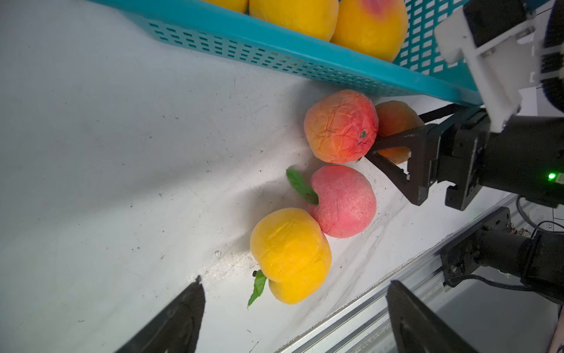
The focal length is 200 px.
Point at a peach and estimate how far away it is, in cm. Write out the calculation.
Position in the image: (341, 119)
Opposite edges: (307, 140), (376, 115)
Apparent size = sqrt((376 - 307)^2 + (140 - 115)^2) = 73 px
Physical size ≈ 6.6 cm
Distance from the camera = focal length * physical size / apparent size = 200 * 6.6 / 73 = 18.1 cm
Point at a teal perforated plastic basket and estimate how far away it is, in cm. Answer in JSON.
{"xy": [194, 25], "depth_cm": 10.7}
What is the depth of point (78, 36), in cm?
15.7
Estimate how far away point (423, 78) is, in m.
0.155
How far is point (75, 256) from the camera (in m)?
0.166
